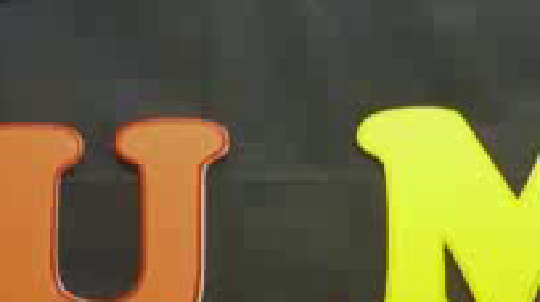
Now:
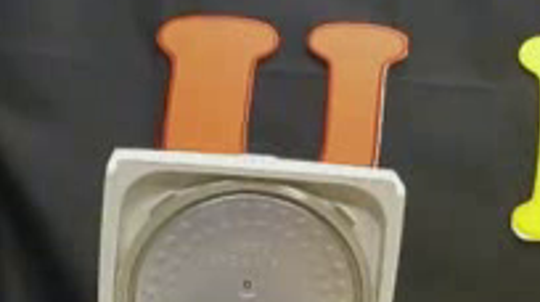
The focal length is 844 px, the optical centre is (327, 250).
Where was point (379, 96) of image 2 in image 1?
[200, 201]
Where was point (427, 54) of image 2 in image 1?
[253, 145]
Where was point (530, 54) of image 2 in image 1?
[371, 133]
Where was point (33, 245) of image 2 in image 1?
out of view
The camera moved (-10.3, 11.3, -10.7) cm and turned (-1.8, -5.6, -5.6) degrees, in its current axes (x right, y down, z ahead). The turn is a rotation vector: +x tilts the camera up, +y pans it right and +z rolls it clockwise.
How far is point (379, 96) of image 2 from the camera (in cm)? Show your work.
Same point in image 1: (200, 201)
Lens distortion: too large to triangulate
Estimated depth ≈ 100.9 cm
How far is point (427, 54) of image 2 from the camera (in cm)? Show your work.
Same point in image 1: (253, 145)
Lens distortion: too large to triangulate
Estimated depth ≈ 100.6 cm
